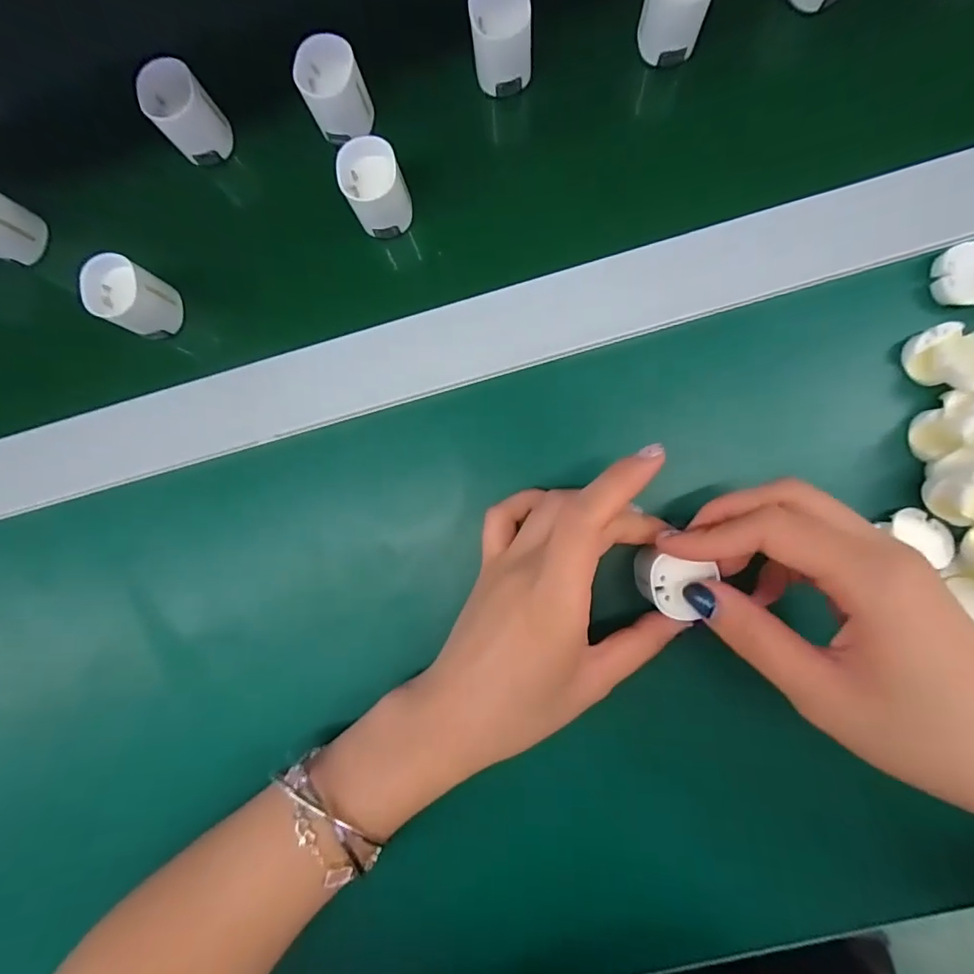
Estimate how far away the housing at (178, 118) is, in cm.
26.7
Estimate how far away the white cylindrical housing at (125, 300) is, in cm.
26.8
